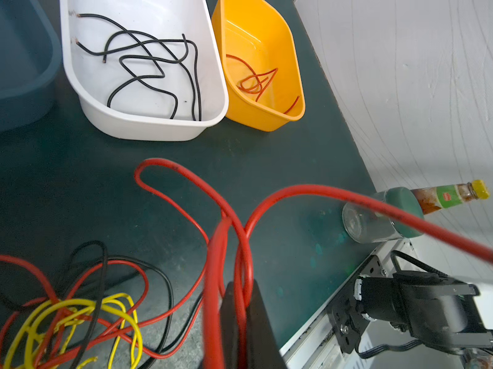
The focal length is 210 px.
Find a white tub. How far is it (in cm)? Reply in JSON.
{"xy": [136, 119], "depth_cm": 19.2}
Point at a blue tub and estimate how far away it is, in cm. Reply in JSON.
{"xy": [2, 41], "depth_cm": 20.4}
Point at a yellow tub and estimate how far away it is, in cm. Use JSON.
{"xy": [251, 28], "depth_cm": 43.3}
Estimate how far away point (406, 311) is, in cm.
29.4
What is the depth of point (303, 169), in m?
0.41
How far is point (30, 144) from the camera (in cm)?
19.6
